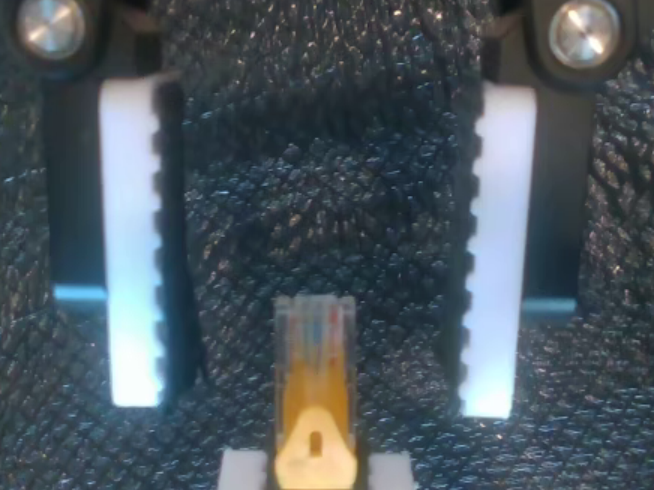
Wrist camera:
Question: Less than 38 inches between the lens and pixel (56, 330)?
Answer: yes

Question: How much distance lies between pixel (596, 457) and pixel (611, 312), point to point? Report lengths in inches. Reply in plain English.
Answer: Approximately 2.5 inches.

Question: Guess how far pixel (596, 457) is from the lens. Report lengths in inches. Reply in plain English.
Answer: 15.7 inches from the camera.

Question: Find the distance between pixel (636, 107) and the camera. Report lengths in inches. Reply in plain English.
Answer: About 16.6 inches.

Question: For the log: distance between pixel (636, 107) and pixel (371, 409)? Report lengths in inches. Reply in plain English.
Answer: I'd say 7.2 inches.

Question: How far back from the lens is pixel (371, 409)? Report lengths in inches. Reply in plain English.
Answer: The depth is 16.0 inches.

Question: What depth does the camera see pixel (611, 312) at? Report lengths in inches. Reply in plain English.
Answer: 16.1 inches from the camera.

Question: camera to pixel (425, 259) distance pls
Report lengths in inches. Reply in plain English.
Answer: Somewhere near 16.5 inches.

